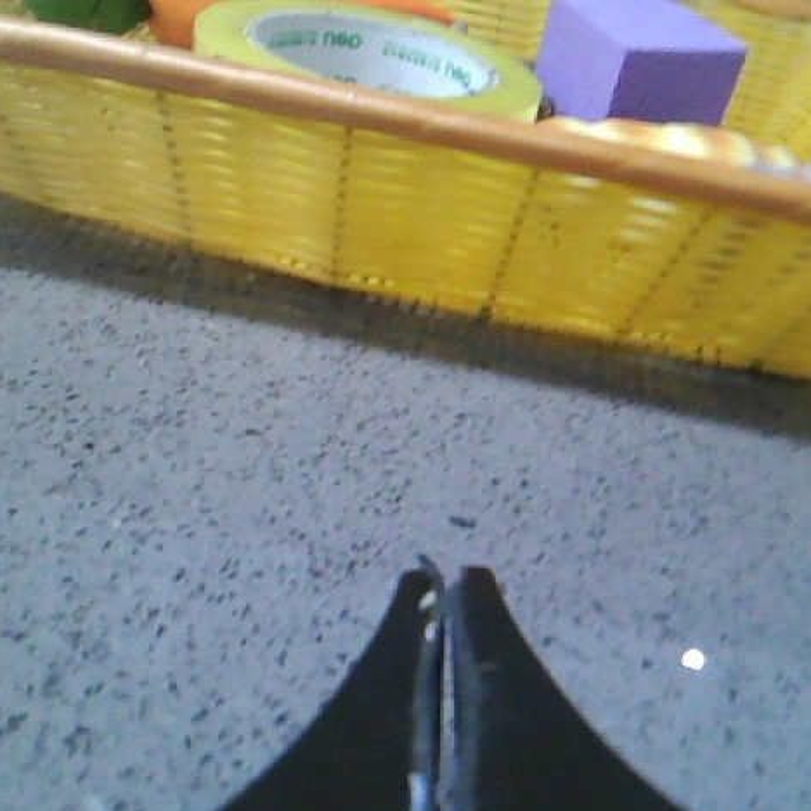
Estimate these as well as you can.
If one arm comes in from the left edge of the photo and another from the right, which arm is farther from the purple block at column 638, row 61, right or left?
Left
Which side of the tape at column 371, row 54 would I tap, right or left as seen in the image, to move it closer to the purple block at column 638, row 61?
Left
